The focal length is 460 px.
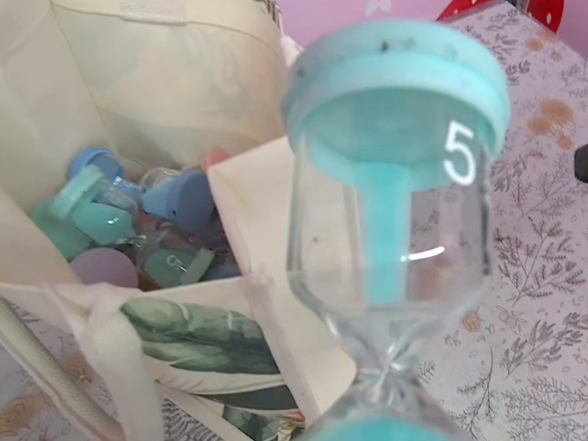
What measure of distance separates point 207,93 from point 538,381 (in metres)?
0.348

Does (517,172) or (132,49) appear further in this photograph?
(517,172)

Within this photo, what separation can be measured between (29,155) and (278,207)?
0.223 meters

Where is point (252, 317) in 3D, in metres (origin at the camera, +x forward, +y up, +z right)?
(0.187, -0.036, -0.014)

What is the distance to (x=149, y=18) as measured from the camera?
32.4 centimetres

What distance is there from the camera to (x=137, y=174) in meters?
0.424

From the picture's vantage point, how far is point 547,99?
0.555 metres

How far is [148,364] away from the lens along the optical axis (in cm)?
21.8

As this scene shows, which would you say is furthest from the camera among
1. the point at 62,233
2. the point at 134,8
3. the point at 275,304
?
the point at 62,233

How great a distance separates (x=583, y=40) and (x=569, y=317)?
48.6cm

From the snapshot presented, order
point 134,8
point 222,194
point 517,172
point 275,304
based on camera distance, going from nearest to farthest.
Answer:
point 275,304
point 222,194
point 134,8
point 517,172

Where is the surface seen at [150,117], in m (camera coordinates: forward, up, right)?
(0.382, 0.072, -0.103)

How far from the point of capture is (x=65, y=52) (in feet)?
1.148

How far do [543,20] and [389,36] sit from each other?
0.803 m

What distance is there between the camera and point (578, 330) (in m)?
0.384

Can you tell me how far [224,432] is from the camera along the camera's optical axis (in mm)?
387

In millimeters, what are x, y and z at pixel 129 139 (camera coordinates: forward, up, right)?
(408, 60, -125)

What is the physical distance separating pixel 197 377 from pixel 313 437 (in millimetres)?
174

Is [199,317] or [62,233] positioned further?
[62,233]

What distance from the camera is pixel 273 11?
310 mm

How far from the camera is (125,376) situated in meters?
0.194

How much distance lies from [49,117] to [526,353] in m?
0.408

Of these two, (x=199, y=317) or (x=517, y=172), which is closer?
(x=199, y=317)
